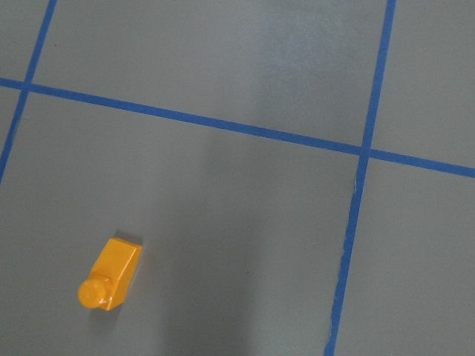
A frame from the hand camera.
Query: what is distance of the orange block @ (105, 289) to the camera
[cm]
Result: ~32.2 cm
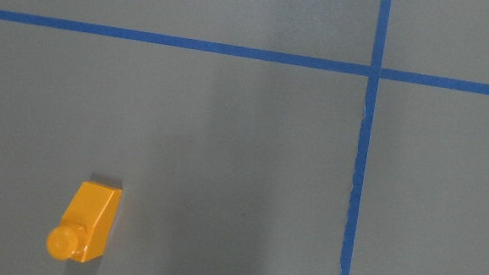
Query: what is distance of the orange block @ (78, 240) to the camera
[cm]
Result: ~31.9 cm
